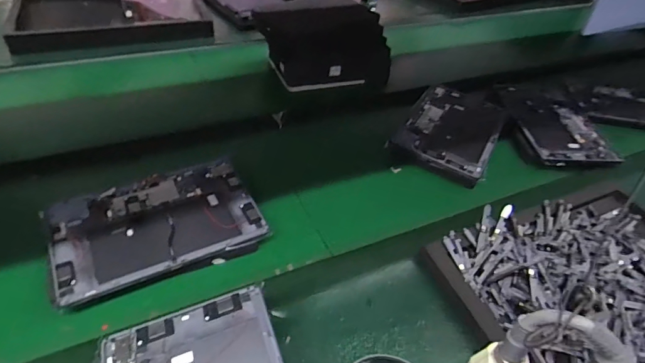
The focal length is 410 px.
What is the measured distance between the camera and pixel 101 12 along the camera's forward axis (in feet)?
3.478

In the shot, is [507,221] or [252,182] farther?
[252,182]

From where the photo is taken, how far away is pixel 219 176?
62.5cm

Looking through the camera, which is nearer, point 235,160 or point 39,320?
point 39,320

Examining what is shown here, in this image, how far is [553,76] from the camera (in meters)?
1.001

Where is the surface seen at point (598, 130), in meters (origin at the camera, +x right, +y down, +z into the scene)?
(0.559, -0.104, 0.830)

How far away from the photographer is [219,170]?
634mm

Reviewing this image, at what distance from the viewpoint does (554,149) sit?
75.5cm

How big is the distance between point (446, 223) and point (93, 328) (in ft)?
1.526

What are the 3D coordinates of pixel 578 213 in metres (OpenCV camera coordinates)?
(0.402, 0.050, 0.643)

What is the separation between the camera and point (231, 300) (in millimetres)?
445

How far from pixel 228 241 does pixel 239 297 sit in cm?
10.7

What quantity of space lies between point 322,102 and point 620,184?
53.9cm

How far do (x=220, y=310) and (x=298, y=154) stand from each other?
0.338 meters

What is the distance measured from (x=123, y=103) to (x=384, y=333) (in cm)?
71.8

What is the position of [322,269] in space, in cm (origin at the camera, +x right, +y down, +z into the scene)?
(0.0, 11.6, 53.9)

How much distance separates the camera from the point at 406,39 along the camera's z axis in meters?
1.219

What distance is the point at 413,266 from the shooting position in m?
0.554

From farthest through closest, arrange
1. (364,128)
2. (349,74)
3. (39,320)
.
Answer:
1. (349,74)
2. (364,128)
3. (39,320)

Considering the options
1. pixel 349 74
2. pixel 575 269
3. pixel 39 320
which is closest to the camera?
pixel 39 320

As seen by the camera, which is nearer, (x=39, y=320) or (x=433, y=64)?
(x=39, y=320)

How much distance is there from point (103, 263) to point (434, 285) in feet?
1.361

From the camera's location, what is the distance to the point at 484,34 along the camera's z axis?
3.789 ft
